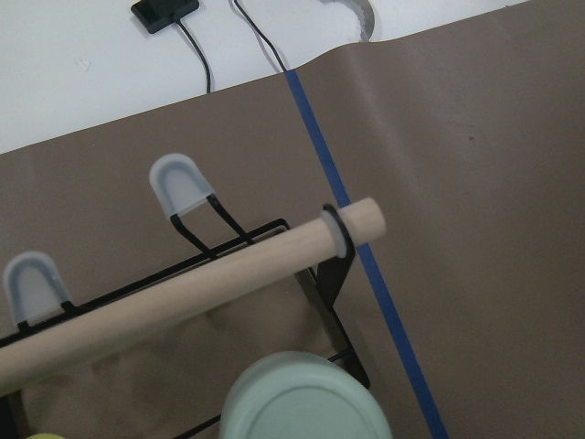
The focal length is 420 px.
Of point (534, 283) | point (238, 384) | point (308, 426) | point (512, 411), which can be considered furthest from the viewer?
point (534, 283)

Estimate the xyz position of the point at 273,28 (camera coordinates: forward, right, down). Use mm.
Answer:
(528, -23, -239)

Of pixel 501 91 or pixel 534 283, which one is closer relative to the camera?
pixel 534 283

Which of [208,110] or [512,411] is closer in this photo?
[512,411]

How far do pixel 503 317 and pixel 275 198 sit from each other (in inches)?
7.45

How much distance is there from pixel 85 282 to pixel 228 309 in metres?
0.113

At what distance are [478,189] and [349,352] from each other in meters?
0.164

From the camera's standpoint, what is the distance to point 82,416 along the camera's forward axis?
0.945 feet

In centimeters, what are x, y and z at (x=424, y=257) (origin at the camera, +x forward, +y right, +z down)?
(31.9, 9.9, 2.7)

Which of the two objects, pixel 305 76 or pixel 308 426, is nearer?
pixel 308 426

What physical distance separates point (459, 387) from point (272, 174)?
208 millimetres

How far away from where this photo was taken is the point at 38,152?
360 millimetres

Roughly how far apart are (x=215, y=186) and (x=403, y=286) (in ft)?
0.547

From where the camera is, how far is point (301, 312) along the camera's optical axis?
1.008 feet

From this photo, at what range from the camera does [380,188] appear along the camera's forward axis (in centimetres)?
33.9

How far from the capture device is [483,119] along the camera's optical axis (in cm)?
35.8

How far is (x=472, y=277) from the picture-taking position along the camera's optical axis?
0.314m

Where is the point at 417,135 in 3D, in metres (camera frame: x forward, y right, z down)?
(0.354, 0.104, -0.071)

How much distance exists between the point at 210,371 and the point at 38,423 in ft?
0.395

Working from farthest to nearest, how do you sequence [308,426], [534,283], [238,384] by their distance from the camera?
[534,283] → [238,384] → [308,426]

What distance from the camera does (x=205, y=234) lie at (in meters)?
0.331

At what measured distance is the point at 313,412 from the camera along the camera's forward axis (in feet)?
0.459

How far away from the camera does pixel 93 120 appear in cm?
48.7
